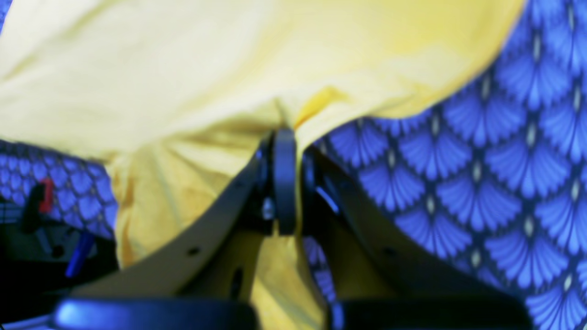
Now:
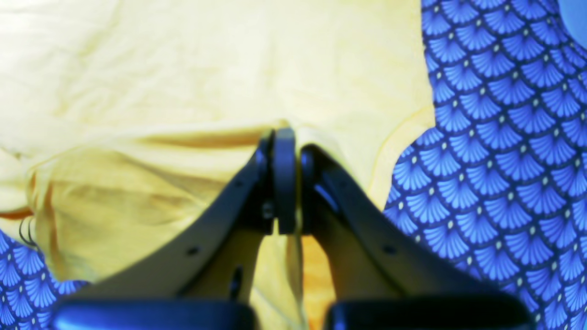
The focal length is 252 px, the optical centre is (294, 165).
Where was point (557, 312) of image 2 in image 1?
out of view
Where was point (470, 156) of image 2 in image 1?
out of view
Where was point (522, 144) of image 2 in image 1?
out of view
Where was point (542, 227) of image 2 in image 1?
out of view
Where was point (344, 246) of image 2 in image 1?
on the gripper
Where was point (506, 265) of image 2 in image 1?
out of view
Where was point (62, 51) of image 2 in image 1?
out of view
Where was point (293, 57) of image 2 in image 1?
out of view
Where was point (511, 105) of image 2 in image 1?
out of view
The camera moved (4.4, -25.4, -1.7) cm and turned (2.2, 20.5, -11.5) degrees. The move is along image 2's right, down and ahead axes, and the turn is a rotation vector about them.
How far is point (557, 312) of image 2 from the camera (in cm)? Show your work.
In image 1: out of view, so can't triangulate
Depth by eye ≈ 18.5 cm
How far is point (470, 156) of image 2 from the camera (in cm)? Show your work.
In image 1: out of view, so can't triangulate
Depth by eye ≈ 20.7 cm
